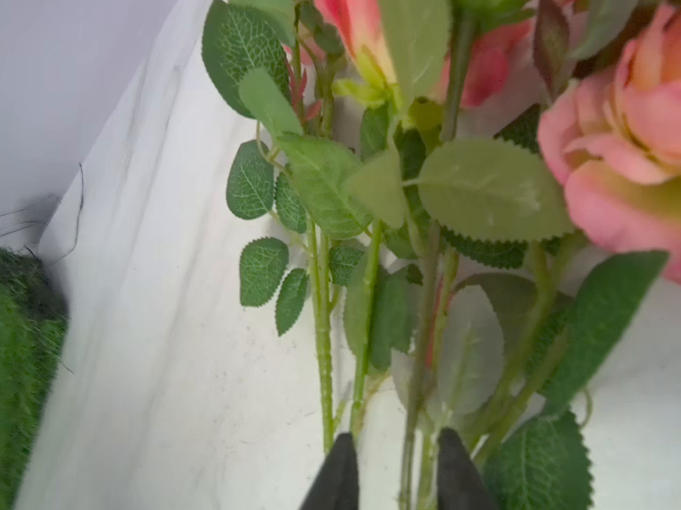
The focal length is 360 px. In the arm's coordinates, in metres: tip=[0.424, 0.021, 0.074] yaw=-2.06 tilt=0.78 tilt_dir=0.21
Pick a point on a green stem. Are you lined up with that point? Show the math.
Green stem: at (369, 280)
Where the gripper would land, going straight down: (472, 399)
Error right in the picture ≈ -0.040 m
Error up in the picture ≈ 0.044 m
Picture right, in the arm's axes = (cos(yaw), sin(yaw)) = (cos(-2.06), sin(-2.06)) = (-0.470, -0.883)
Picture up, in the arm's axes = (-sin(yaw), cos(yaw)) = (0.883, -0.470)
Move = error right × picture right + error up × picture up = -0.040 × (-0.470, -0.883) + 0.044 × (0.883, -0.470) = (0.058, 0.015) m
Target = tip + move = (0.424, 0.021) + (0.058, 0.015) = (0.482, 0.036) m
Length of the move = √(0.058² + 0.015²) = 0.060 m
Lined up (within 0.02 m)? 0.060 ≥ 0.02, so no
